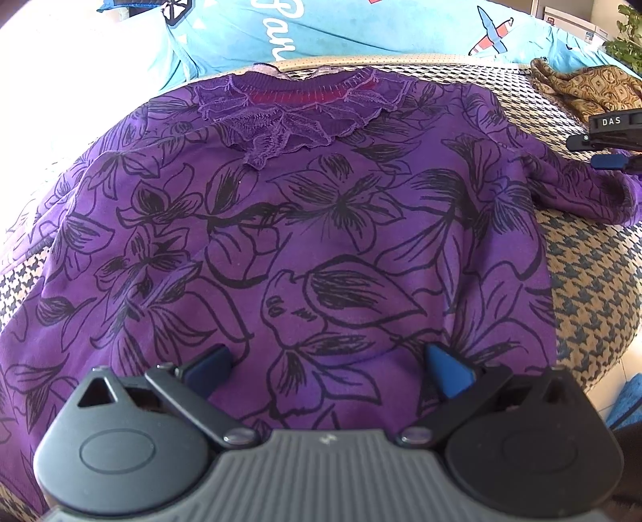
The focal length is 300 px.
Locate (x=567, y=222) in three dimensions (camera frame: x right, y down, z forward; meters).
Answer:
(0.215, -0.049, 0.202)

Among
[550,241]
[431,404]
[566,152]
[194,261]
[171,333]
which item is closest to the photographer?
[431,404]

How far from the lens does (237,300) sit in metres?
0.163

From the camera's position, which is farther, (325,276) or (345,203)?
(345,203)

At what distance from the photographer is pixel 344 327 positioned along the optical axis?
148 mm

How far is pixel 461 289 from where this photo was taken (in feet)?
0.511

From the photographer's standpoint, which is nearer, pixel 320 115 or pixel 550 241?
pixel 550 241

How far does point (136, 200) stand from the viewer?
20.9 centimetres

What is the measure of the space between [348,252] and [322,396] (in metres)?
0.083

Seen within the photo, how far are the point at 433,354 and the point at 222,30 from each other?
1.664 feet

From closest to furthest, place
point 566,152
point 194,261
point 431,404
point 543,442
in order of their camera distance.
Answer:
point 543,442 < point 431,404 < point 194,261 < point 566,152

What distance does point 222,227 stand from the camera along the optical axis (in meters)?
0.195

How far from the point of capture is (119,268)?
0.592ft

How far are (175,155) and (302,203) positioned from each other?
136 mm

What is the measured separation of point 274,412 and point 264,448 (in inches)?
3.07

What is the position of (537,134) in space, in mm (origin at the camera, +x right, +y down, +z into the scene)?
(283, -193, 297)

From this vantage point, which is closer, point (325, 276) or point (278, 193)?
point (325, 276)

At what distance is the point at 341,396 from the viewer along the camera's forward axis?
0.429 ft

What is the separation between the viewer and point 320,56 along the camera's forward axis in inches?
15.36

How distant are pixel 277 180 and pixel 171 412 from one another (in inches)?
6.98

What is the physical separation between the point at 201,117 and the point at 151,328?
260 mm

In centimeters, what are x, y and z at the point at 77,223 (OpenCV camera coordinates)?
(-21.5, -4.6, 18.7)

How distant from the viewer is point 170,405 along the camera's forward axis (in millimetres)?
73
